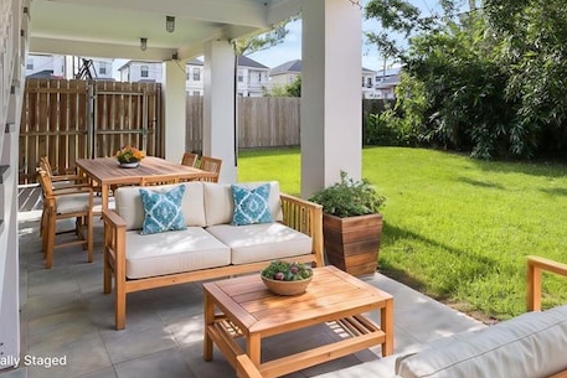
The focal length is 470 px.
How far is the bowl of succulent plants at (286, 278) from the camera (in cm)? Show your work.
Opposite edges: (260, 276), (312, 276)
Real size ≈ 30.3 cm
Size in the image = 312 - 260 = 52 px
Distance = focal length * real size / size in the image = 470 * 30.3 / 52 = 273.9 cm
